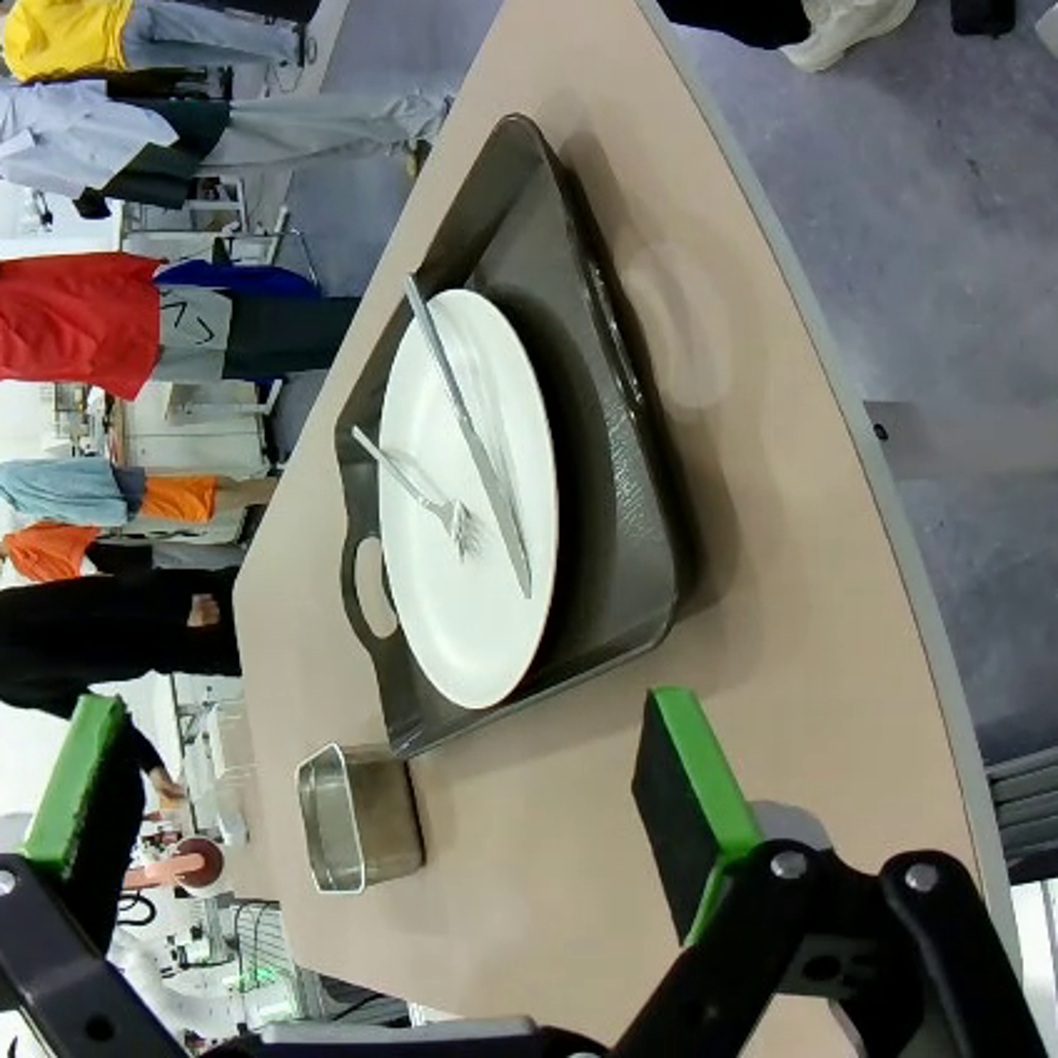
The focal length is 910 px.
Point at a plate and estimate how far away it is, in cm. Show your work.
Position in the image: (472, 632)
Edge pixels: (469, 293), (469, 707)
Size in the image = 707 - 293 = 414 px
Physical size: about 25.2 cm
Depth = focal length * physical size / size in the image = 910 * 25.2 / 414 = 55.4 cm
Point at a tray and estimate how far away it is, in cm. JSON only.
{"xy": [517, 235], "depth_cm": 50.3}
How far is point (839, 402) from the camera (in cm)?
30.2
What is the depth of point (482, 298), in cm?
50.6
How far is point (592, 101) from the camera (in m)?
0.437
